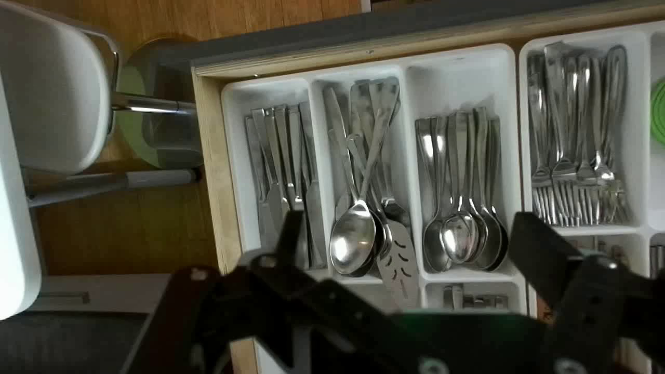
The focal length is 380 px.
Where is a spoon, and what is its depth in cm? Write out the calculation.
Position in the image: (437, 257)
Endpoints: (436, 117), (442, 271)
Size in the image = sqrt((442 - 436)**2 + (271 - 117)**2) = 154 px
True size ~ 19.4 cm
Distance from the camera = focal length * true size / size in the image = 380 * 19.4 / 154 = 47.9 cm
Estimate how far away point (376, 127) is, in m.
0.499
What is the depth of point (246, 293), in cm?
11.1
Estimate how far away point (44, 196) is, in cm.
122.8
